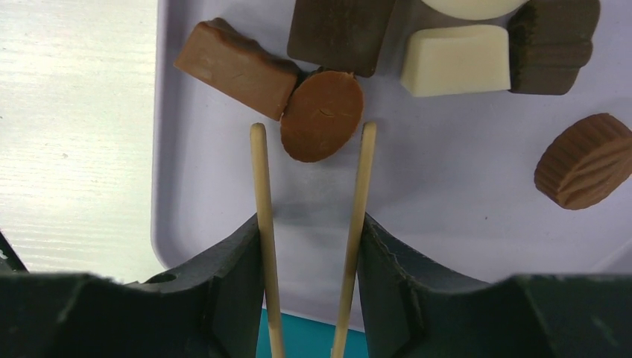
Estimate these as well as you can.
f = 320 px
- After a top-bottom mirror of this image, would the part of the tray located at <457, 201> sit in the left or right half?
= right
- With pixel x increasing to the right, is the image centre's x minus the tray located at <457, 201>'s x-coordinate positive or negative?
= negative
